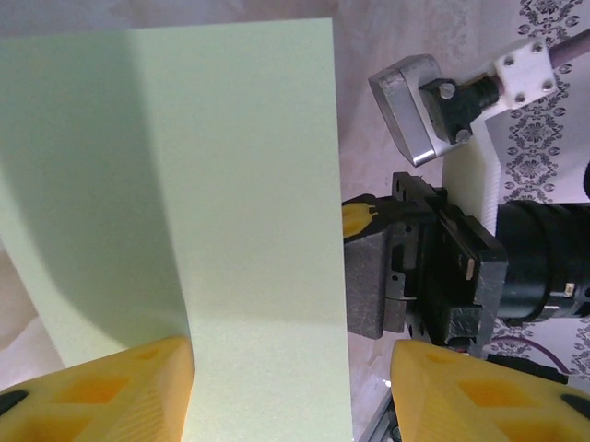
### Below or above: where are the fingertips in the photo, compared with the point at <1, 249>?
below

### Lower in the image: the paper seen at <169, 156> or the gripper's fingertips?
the gripper's fingertips

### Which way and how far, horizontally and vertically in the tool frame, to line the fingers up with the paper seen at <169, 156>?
2.7cm to the left and 5.1cm up

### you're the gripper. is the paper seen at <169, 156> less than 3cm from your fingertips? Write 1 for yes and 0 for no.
0

